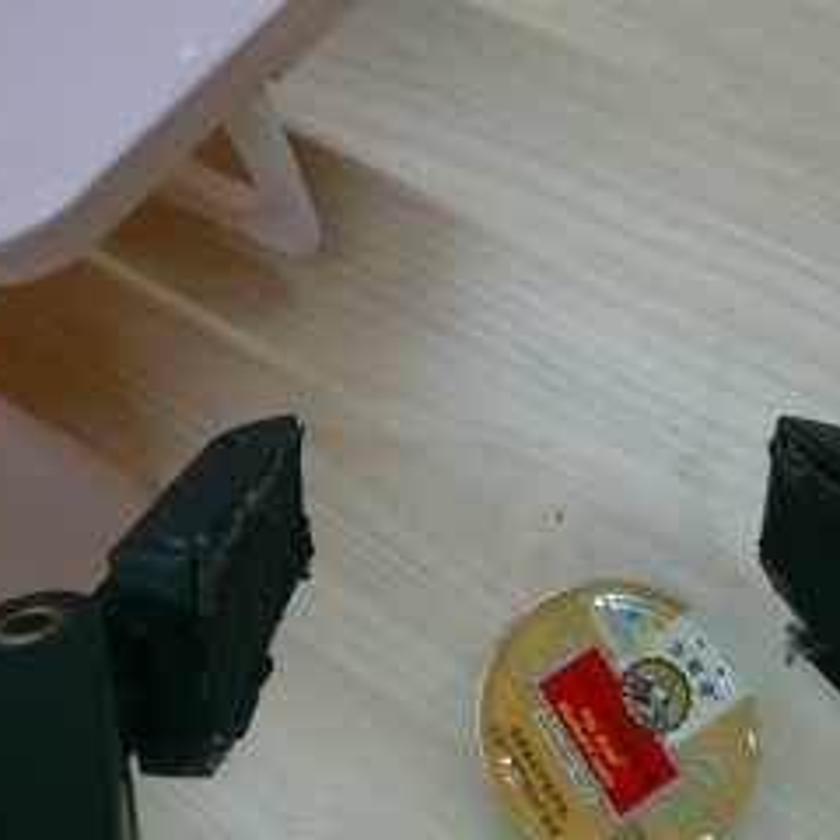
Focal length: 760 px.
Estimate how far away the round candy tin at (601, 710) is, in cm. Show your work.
True span ≈ 6.7 cm
Endpoints: (481, 710), (754, 710)
Span in the image = 754 - 481 = 273 px
Distance from the camera = focal length × true span / span in the image = 760 × 6.7 / 273 = 18.7 cm
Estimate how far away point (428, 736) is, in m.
0.211
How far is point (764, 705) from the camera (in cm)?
20.9
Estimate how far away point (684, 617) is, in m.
0.195
